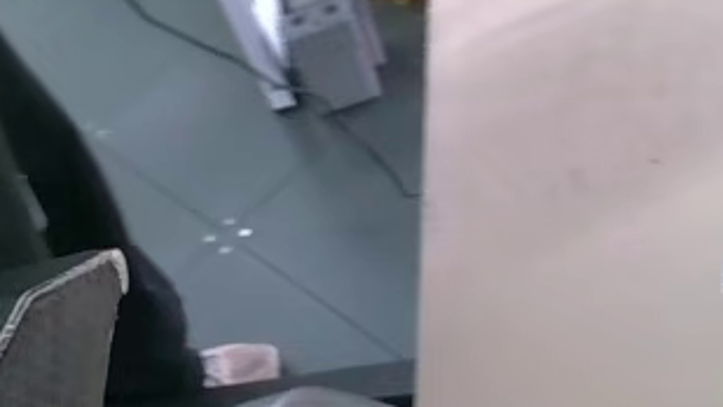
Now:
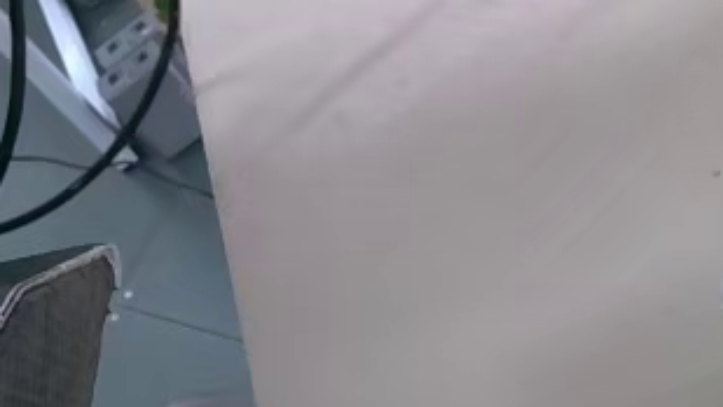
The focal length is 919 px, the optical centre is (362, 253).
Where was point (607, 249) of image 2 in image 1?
out of view
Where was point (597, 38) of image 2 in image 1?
out of view
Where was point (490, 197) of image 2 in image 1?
out of view
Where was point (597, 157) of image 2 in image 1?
out of view
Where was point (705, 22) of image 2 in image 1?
out of view
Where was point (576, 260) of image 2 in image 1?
out of view
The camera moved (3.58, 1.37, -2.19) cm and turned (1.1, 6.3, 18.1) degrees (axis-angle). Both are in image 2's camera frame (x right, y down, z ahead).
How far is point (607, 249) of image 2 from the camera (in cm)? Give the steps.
Match in image 1: out of view, so can't triangulate
Estimated depth ≈ 24.9 cm
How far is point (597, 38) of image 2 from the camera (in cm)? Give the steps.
Match in image 1: out of view, so can't triangulate
Estimated depth ≈ 29.0 cm
